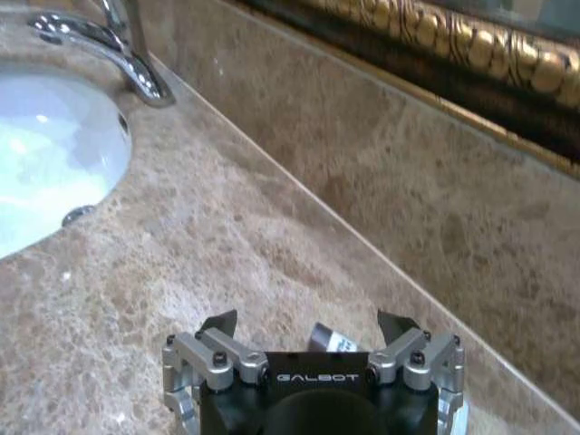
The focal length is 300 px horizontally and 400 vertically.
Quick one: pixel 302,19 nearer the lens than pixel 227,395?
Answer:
no
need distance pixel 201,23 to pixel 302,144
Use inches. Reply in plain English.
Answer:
Close to 9.4 inches.
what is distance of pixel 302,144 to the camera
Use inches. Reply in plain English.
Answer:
Its depth is about 14.3 inches.
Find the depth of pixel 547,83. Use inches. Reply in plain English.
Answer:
Roughly 6.9 inches from the viewpoint.
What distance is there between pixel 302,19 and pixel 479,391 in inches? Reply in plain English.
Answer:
About 12.1 inches, straight-line.
